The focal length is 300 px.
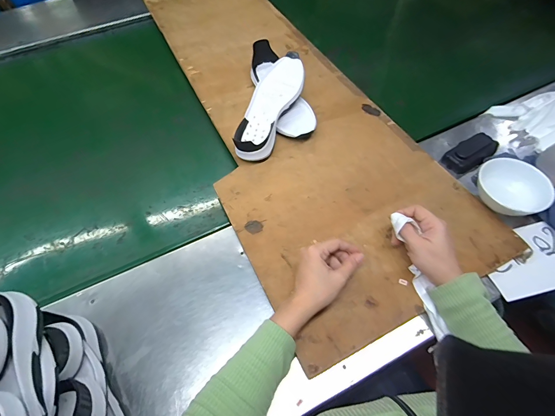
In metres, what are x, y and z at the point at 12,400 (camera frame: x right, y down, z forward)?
(-0.217, 0.157, 0.247)

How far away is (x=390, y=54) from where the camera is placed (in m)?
1.51

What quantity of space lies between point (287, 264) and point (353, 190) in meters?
0.18

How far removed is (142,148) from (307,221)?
1.410 ft

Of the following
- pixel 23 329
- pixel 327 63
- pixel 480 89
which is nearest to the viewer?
pixel 23 329

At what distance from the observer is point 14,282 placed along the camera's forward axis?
1.677 ft

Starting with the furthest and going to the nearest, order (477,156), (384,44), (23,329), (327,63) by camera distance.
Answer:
(384,44)
(327,63)
(477,156)
(23,329)

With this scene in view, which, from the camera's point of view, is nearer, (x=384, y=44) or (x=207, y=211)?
(x=207, y=211)

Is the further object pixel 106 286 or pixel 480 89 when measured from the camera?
pixel 480 89

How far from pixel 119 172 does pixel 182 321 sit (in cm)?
37.6

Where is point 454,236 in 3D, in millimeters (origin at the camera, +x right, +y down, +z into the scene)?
(287, 47, 489)

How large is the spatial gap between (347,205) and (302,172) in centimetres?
10.8

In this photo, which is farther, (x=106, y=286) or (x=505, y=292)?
(x=106, y=286)

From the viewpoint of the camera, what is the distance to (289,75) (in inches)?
25.28

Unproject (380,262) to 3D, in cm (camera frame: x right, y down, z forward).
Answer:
(16.0, 8.5, 46.9)

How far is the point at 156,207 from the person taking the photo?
1.908 ft

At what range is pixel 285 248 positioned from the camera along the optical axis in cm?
48.8

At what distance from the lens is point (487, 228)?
0.49 m

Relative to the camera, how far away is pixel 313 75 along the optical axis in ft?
2.37

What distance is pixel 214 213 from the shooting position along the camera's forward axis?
0.56 m

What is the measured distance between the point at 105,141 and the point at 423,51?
1409mm

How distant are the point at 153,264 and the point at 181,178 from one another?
198 millimetres

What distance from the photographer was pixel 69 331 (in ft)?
1.24
